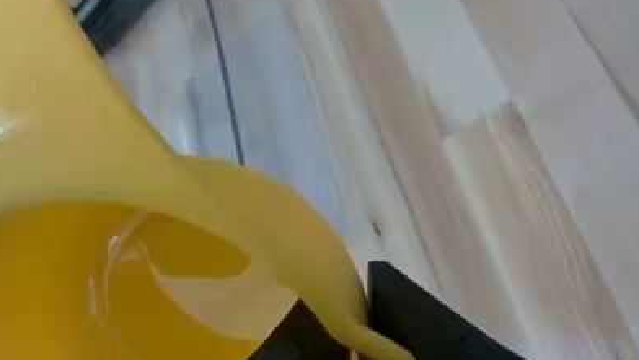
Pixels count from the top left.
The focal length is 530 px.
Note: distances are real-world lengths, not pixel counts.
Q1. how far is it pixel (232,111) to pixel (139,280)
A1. It's about 316 millimetres.

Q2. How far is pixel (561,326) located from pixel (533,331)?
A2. Estimated: 13 millimetres.

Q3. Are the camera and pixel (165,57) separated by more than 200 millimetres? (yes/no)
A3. Yes.

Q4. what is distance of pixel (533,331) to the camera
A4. Maybe 257 millimetres.

